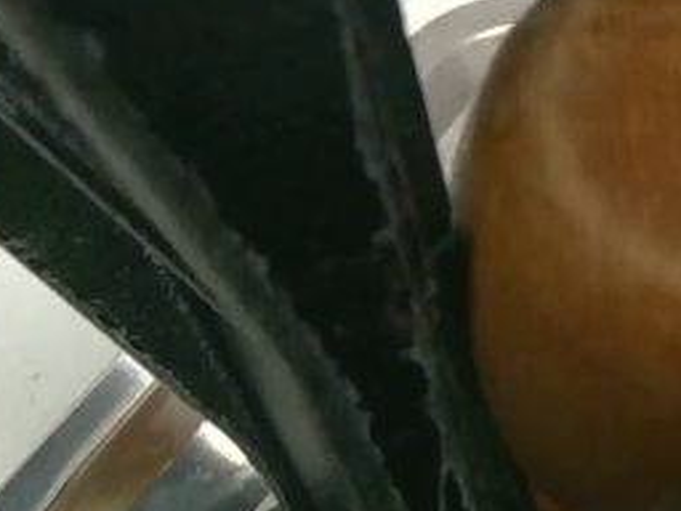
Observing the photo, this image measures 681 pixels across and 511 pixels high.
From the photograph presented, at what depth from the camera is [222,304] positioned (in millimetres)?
51

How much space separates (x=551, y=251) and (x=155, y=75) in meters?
0.017

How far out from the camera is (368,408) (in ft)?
0.178

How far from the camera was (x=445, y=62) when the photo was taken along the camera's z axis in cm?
30.0

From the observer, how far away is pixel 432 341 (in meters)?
0.054

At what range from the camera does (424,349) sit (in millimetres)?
54

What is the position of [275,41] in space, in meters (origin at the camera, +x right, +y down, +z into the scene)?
(-0.002, -0.008, 0.045)

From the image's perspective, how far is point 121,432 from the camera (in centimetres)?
25.6

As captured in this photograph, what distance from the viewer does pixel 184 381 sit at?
0.082 meters

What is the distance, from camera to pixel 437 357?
0.054 meters

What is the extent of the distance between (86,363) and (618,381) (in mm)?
230

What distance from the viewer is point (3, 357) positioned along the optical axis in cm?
27.1

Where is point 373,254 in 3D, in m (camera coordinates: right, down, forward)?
(0.002, 0.000, 0.050)

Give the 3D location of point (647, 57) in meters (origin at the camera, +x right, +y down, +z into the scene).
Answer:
(0.014, -0.009, 0.050)
